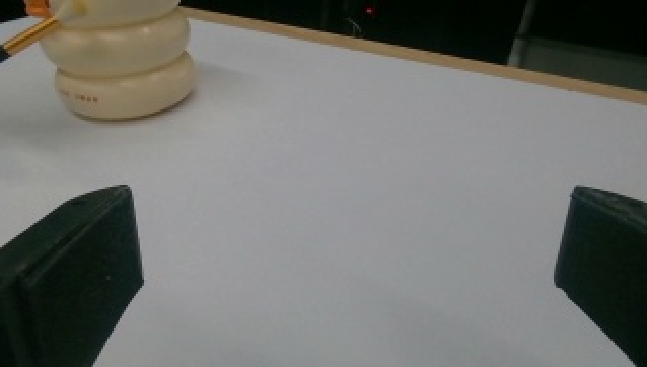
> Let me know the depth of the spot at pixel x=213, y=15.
Estimated at 623 millimeters.
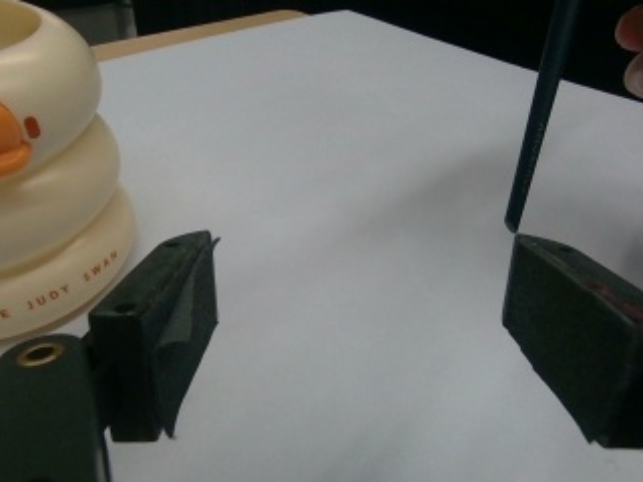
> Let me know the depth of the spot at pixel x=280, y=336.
Estimated at 180 millimeters.
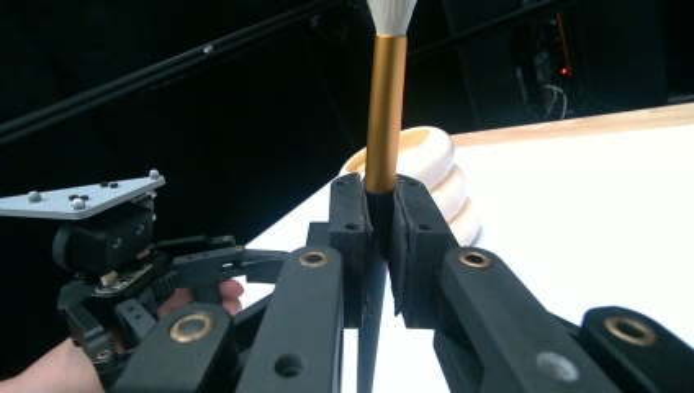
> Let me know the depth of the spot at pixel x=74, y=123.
Estimated at 858 millimeters.
